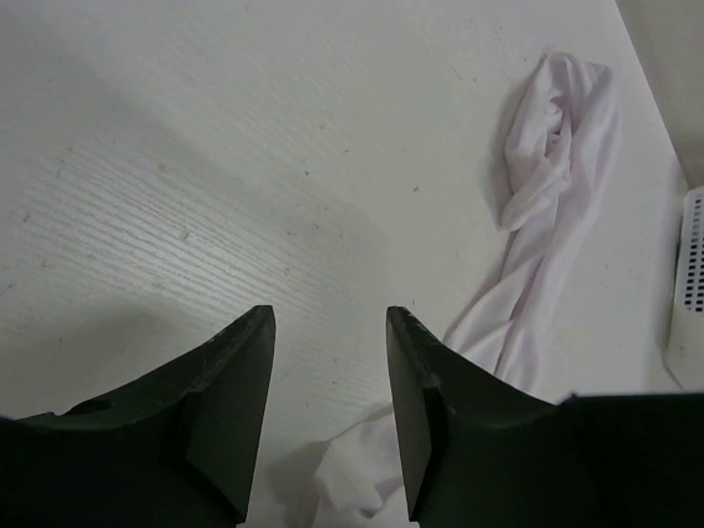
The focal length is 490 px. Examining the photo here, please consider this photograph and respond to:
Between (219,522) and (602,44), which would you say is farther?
(602,44)

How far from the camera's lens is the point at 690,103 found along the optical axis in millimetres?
643

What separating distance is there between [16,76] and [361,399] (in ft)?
0.635

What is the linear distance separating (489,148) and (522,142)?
0.026m

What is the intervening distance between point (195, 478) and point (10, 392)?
0.097m

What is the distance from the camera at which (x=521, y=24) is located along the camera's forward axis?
362 millimetres

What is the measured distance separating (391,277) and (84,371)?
15.4 cm

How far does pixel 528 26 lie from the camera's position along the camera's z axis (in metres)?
0.372

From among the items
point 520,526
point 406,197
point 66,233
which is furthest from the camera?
point 406,197

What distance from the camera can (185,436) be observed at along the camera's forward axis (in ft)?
0.251

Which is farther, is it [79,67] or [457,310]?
[457,310]

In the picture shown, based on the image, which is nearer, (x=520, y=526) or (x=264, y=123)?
(x=520, y=526)

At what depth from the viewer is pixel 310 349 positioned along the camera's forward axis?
22.2cm

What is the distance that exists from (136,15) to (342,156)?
0.342 ft

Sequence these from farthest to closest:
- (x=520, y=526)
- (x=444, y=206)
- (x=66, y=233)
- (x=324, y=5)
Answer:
1. (x=444, y=206)
2. (x=324, y=5)
3. (x=66, y=233)
4. (x=520, y=526)

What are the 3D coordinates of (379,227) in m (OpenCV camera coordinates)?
(0.014, -0.019, 0.255)

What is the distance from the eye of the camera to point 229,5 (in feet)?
0.633

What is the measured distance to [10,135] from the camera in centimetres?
14.2

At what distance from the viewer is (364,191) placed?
247 millimetres

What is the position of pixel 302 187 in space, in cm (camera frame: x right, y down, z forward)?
(-2.2, -3.4, 21.8)

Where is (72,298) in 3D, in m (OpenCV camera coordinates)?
(-0.090, 0.011, 0.153)

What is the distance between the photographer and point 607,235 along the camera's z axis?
491 mm

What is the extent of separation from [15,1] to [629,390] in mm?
617
